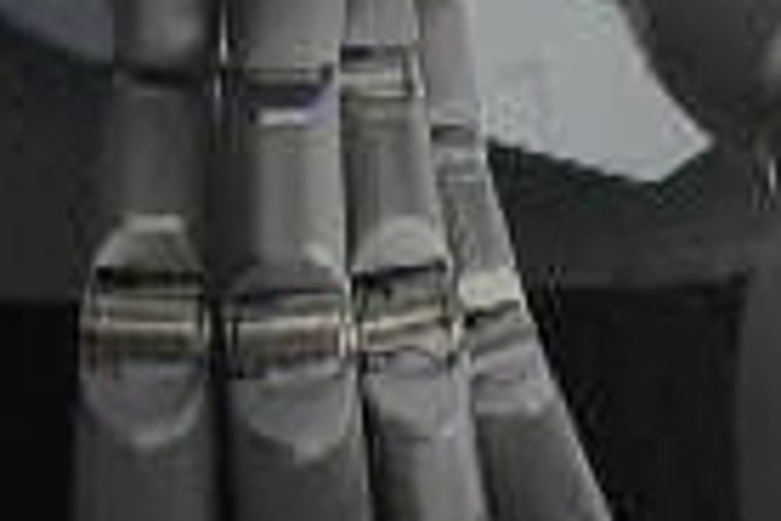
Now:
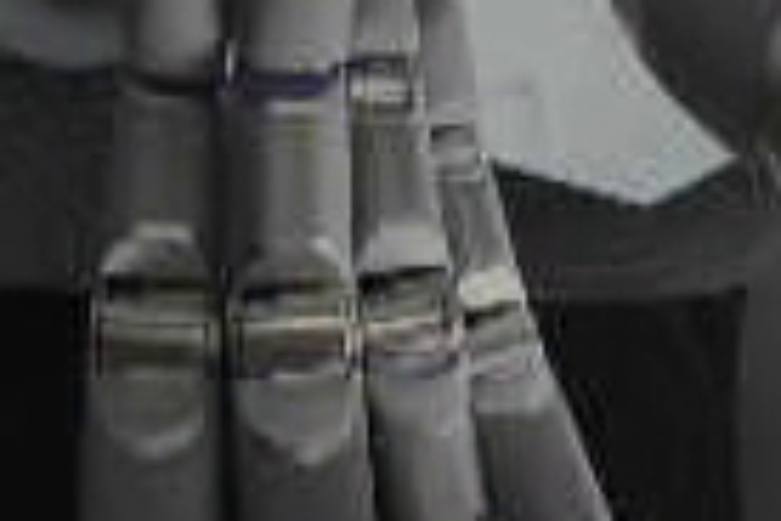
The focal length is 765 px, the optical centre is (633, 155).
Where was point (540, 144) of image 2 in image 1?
[544, 123]
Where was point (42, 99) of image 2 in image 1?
[89, 110]
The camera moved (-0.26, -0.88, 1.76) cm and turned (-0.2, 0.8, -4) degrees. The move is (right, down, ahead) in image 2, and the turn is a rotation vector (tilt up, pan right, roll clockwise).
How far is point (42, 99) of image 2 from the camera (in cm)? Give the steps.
In image 1: (89, 110)
Lens distortion: too large to triangulate
Estimated depth ≈ 14.5 cm
